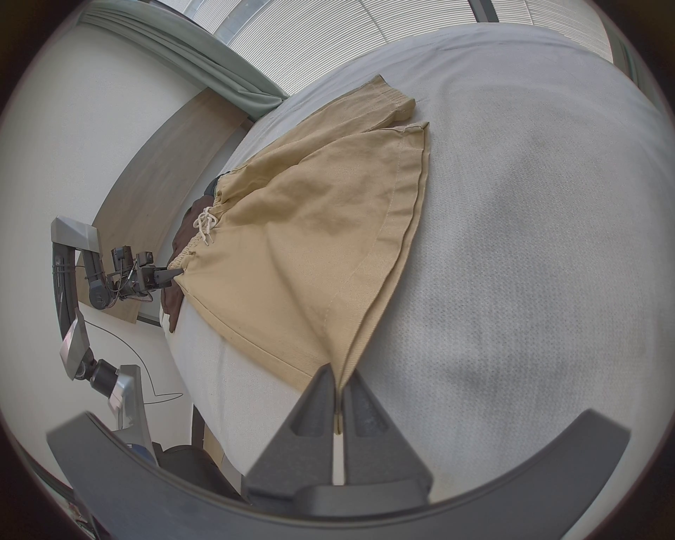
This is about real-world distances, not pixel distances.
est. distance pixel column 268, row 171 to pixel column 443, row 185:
8.8 inches
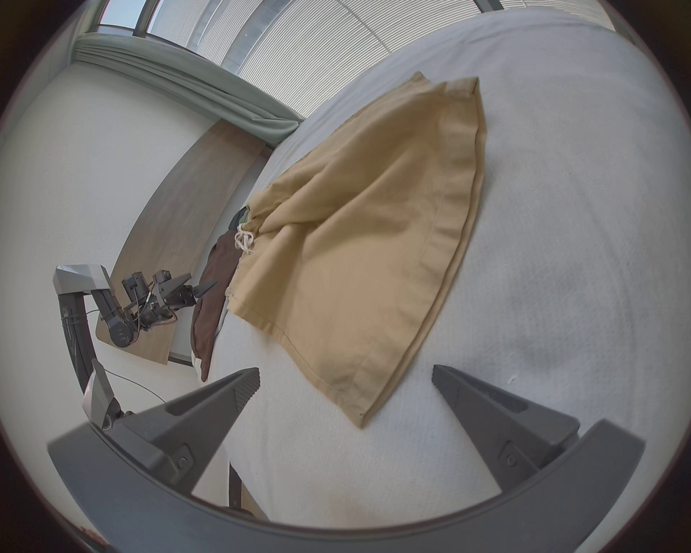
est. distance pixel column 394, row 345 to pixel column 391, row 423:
1.7 inches
